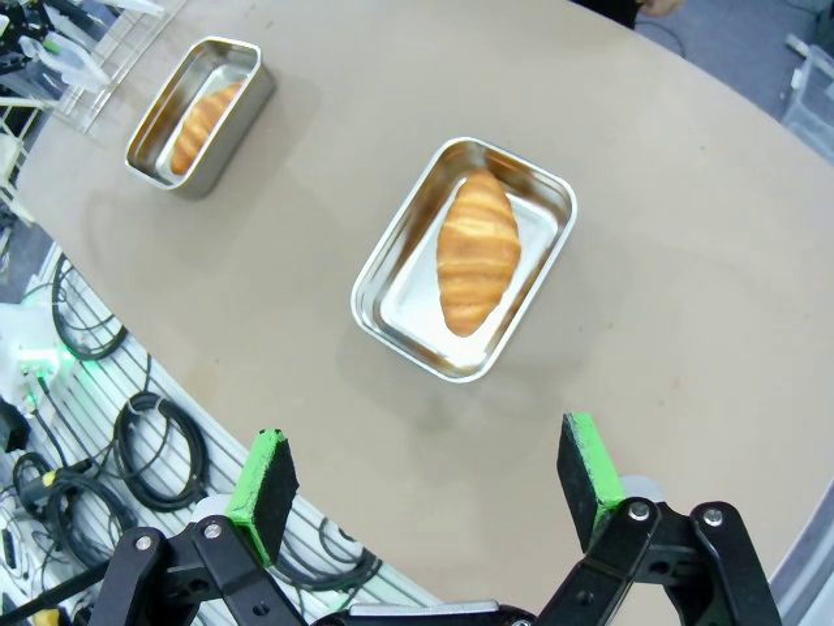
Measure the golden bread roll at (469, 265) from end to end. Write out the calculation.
True size ~ 12.5 cm
Opposite edges: (445, 324), (502, 191)
Size in pixels = sqrt((502 - 445)**2 + (324 - 191)**2) = 145 px
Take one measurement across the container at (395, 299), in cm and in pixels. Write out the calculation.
True size ~ 13.7 cm
Opposite edges: (395, 215), (531, 297)
Size in pixels = sqrt((531 - 395)**2 + (297 - 215)**2) = 159 px
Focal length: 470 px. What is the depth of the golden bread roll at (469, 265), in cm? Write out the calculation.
Depth = focal length * true size / size in pixels = 470 * 12.5 / 145 = 40.5 cm
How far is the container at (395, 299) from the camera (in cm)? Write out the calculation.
Depth = focal length * true size / size in pixels = 470 * 13.7 / 159 = 40.5 cm
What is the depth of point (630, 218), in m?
0.40
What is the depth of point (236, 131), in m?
0.47
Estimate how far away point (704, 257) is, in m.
0.38
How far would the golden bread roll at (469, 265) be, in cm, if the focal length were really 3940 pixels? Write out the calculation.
Depth = focal length * true size / size in pixels = 3940 * 12.5 / 145 = 339.7 cm
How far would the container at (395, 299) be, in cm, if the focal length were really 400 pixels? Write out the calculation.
Depth = focal length * true size / size in pixels = 400 * 13.7 / 159 = 34.5 cm
